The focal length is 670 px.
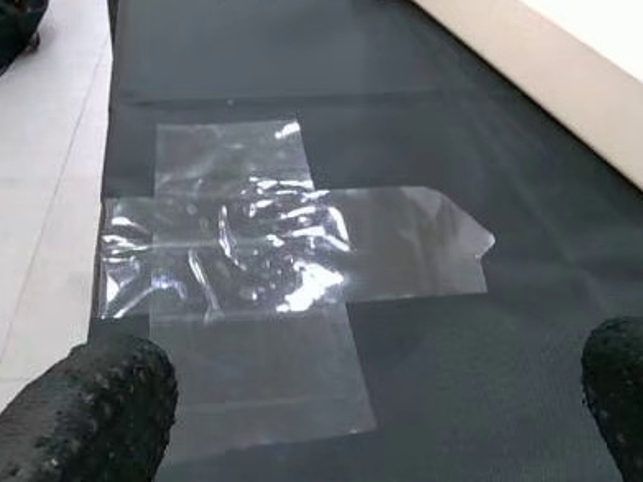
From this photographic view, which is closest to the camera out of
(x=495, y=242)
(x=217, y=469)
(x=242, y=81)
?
(x=217, y=469)

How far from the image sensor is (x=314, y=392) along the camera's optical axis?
0.17 m

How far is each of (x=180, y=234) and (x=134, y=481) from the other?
0.466 ft

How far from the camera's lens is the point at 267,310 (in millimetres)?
195

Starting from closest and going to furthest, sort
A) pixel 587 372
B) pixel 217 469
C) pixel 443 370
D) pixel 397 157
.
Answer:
pixel 587 372
pixel 217 469
pixel 443 370
pixel 397 157

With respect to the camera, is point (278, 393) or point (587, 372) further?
point (278, 393)

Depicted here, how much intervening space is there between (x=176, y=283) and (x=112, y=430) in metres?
0.13

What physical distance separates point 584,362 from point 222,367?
105 millimetres

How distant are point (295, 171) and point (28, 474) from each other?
0.640 feet

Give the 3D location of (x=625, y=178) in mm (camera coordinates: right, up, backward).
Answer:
(118, 24, -258)

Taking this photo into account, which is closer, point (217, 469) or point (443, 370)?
point (217, 469)

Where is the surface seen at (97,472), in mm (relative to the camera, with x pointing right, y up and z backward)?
(-24, -25, -72)

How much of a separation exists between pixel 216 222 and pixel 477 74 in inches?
6.32

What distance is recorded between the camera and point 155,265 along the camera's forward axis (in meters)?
0.21

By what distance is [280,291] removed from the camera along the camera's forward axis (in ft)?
0.66

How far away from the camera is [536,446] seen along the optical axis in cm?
16.1

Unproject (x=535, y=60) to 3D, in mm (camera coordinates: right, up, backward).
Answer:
(94, 79, -296)

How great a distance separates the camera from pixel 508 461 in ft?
0.52

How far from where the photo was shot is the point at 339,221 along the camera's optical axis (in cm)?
22.9

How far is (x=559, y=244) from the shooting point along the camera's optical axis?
22.5cm

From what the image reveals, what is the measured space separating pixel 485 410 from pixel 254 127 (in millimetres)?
154

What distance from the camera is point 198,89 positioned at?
0.970ft

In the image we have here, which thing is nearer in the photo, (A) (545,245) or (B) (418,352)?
(B) (418,352)
